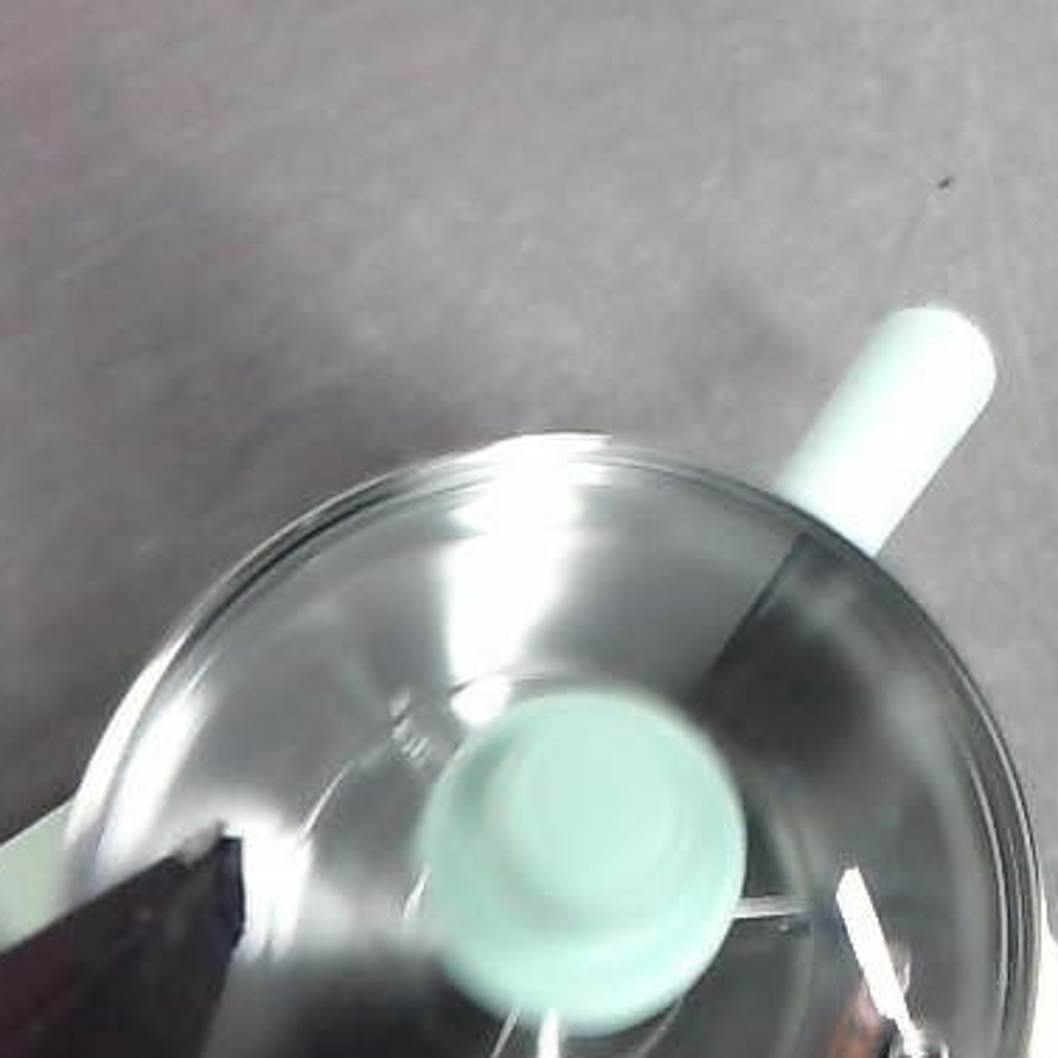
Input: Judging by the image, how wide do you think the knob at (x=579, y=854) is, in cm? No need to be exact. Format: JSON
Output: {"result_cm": 5}
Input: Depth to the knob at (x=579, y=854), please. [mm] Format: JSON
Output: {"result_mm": 170}
